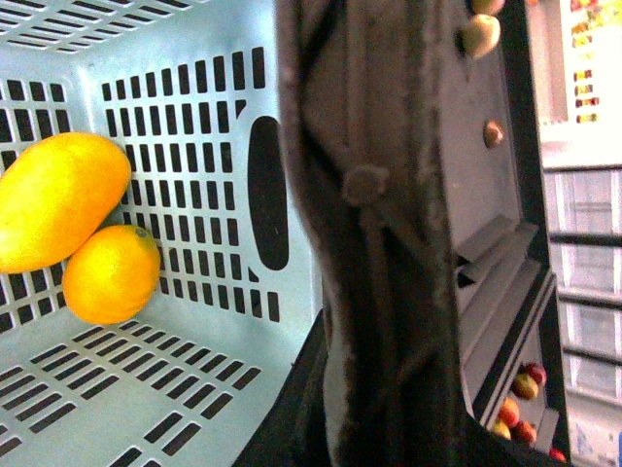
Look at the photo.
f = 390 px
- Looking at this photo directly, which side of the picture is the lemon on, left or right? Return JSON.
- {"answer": "left"}
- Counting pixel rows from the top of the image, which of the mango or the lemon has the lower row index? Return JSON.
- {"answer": "the mango"}
